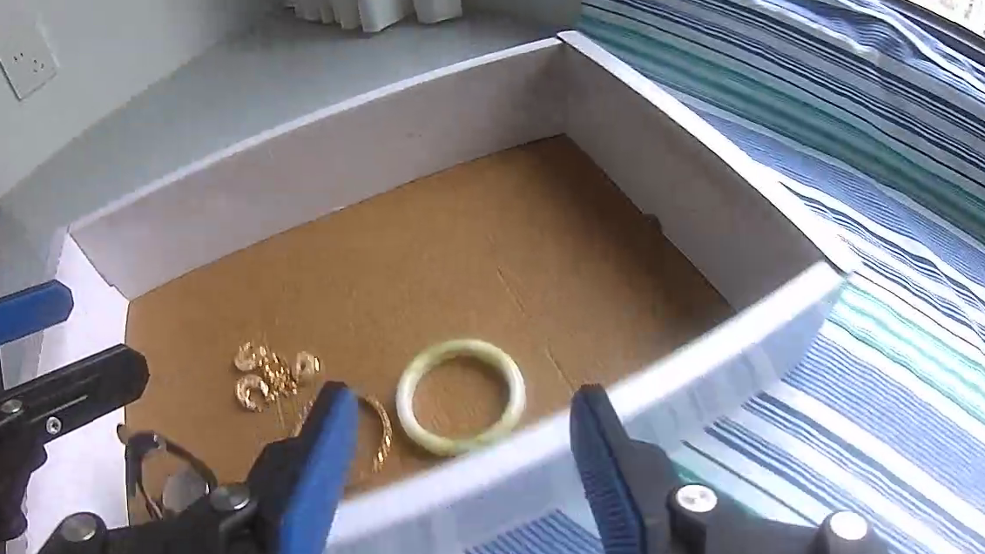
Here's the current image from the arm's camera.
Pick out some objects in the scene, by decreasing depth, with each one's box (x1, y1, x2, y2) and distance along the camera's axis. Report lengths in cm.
1. gold earring: [234, 373, 272, 412], 34.1 cm
2. pale green jade bangle: [396, 339, 526, 456], 33.1 cm

